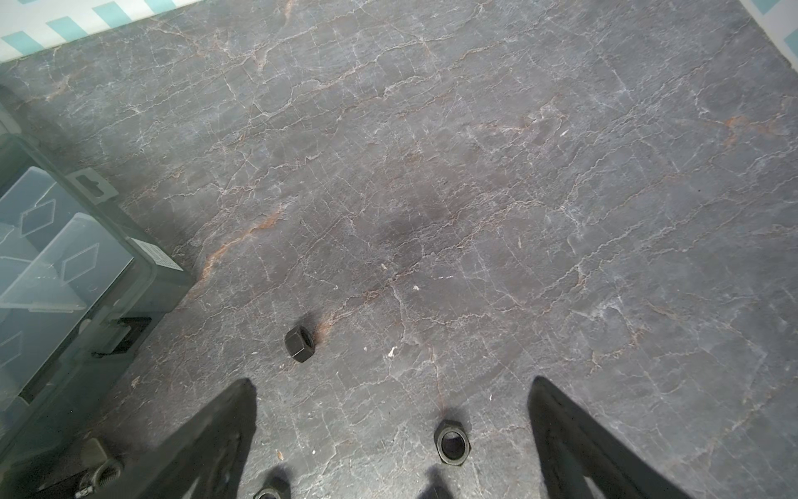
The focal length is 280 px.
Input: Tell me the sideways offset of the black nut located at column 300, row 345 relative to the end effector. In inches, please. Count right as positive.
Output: -2.4
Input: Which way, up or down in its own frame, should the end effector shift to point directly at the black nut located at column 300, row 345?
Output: down
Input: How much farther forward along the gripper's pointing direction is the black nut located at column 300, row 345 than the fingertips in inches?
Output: 3.1
